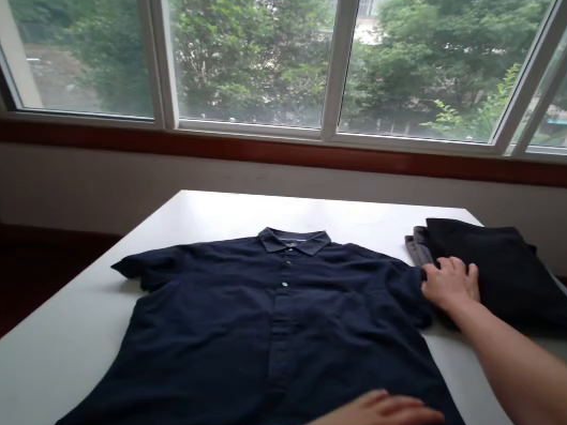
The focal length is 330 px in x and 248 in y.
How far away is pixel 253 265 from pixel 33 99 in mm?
1818

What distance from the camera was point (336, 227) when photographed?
0.861 m

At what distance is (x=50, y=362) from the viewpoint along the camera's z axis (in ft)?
1.512

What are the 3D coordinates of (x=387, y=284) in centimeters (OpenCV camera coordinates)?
(19.5, 17.9, 62.0)

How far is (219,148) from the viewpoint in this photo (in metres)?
1.723

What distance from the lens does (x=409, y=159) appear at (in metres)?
1.816

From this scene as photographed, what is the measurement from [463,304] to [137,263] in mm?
572

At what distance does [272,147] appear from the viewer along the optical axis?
167.4cm

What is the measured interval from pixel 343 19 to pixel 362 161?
0.879m

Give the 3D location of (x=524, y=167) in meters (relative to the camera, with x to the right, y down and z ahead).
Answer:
(1.305, -0.321, 1.735)

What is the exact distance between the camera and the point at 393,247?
76.7 cm

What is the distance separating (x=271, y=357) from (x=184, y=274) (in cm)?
27.5

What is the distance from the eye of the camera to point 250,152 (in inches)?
68.37

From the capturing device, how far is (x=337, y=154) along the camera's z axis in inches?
67.76

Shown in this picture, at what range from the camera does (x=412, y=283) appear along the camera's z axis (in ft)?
2.028

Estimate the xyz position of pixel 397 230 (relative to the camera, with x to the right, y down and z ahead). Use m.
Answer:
(0.294, 0.060, 0.850)

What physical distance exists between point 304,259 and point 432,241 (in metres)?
0.283

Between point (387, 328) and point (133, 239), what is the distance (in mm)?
603
